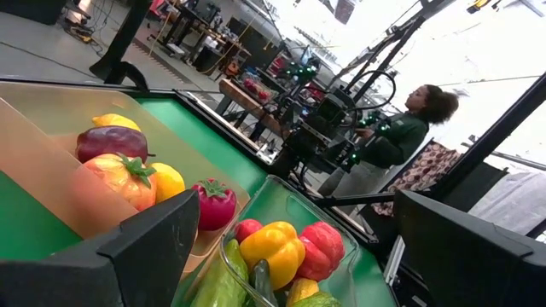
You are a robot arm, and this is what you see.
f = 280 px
What depth does the camera see point x=46, y=59 at?
About 2.384 meters.
What depth does the camera see point x=490, y=264 at?
About 0.065 meters.
What depth does the camera see point x=35, y=114 at?
About 0.304 meters.
